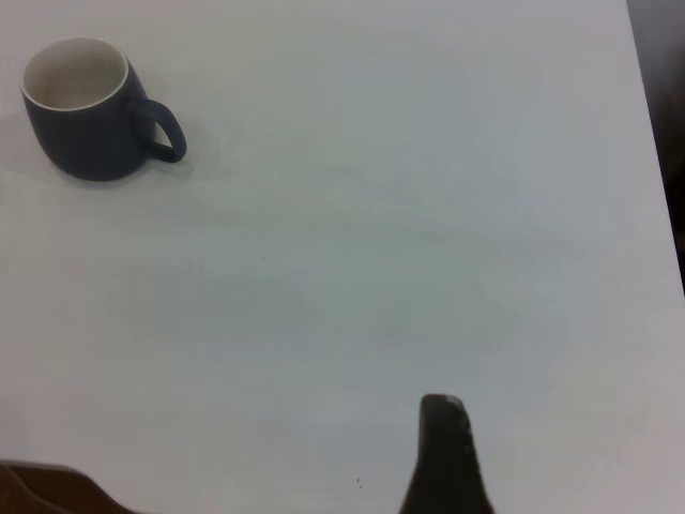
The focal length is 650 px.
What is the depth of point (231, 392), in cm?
47.4
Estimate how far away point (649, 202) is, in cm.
56.3
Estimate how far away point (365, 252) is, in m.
0.532
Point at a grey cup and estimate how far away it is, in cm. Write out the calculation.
Position in the image: (91, 112)
Endpoints: (36, 133), (144, 91)
Size in pixels = sqrt((144 - 36)^2 + (133 - 91)^2) = 116 px
True size: about 9.0 cm
Distance from the camera = focal length * true size / size in pixels = 650 * 9.0 / 116 = 50.4 cm
